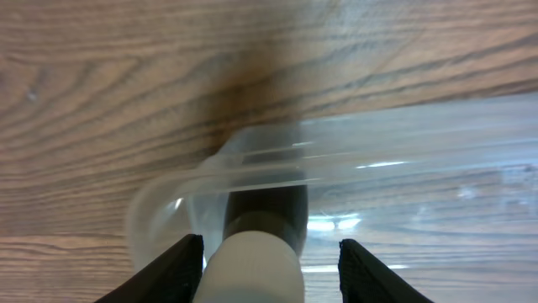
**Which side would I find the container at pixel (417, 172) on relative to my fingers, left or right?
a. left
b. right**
b.

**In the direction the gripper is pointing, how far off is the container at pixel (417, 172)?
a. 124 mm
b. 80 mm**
b.

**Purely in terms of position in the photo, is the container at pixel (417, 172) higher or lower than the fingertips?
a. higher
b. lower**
a.

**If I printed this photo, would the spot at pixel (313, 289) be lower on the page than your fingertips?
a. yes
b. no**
a.

